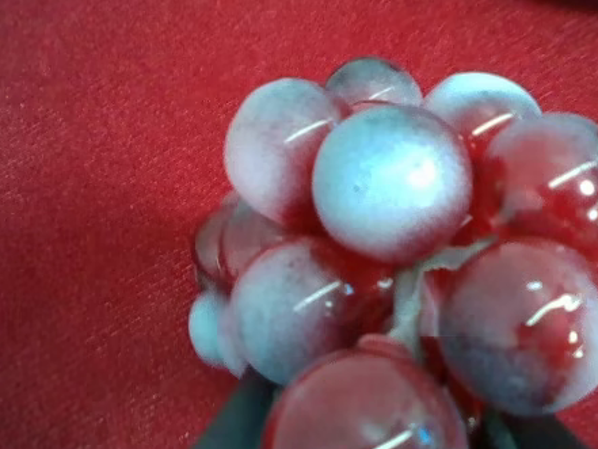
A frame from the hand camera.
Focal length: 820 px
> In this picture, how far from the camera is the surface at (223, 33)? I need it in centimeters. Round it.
I'd say 29 cm.
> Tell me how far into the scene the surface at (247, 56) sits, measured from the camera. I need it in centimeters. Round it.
Somewhere near 29 cm.
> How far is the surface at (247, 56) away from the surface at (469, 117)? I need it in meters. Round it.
They're about 0.19 m apart.
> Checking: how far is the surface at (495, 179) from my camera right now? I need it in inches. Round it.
Estimated at 4 in.
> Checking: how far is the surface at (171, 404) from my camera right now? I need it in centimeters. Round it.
The depth is 28 cm.
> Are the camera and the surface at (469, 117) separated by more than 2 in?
Yes.
